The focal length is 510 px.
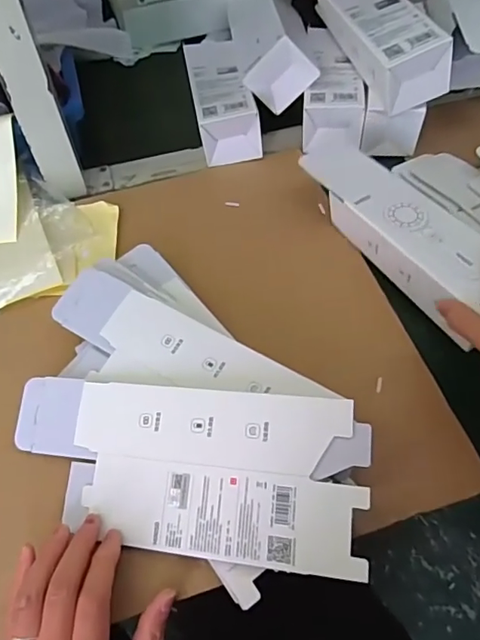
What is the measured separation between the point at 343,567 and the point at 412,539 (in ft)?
2.746

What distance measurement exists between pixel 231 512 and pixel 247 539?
2.1 cm

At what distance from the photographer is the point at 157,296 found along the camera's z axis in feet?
1.494

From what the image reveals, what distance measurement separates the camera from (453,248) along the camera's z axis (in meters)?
0.445

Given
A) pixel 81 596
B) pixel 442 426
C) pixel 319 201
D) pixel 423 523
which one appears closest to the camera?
pixel 81 596

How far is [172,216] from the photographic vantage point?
54.4cm

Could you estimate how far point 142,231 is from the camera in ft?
1.746

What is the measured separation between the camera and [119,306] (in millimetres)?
449

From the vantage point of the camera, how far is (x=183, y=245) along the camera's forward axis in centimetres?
52.3

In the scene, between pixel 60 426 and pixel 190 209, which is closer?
pixel 60 426

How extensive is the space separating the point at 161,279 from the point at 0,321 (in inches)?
6.38

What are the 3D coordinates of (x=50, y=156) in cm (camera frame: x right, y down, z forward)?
(-19.5, -16.8, 51.3)

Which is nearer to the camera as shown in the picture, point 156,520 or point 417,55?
point 156,520

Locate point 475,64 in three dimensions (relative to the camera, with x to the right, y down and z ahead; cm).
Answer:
(27.7, -30.2, 61.5)

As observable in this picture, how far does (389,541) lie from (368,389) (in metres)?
0.763

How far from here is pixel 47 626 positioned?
0.320 meters

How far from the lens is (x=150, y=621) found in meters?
0.341

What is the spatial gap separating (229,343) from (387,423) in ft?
0.502

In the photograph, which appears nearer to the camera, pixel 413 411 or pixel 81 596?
pixel 81 596

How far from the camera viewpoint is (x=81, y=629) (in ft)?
1.050

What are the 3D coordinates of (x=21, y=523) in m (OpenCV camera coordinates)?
(-0.171, 0.159, 0.387)

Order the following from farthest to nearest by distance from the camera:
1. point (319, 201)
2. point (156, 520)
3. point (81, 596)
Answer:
1. point (319, 201)
2. point (156, 520)
3. point (81, 596)

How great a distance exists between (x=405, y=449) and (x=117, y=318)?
270 millimetres
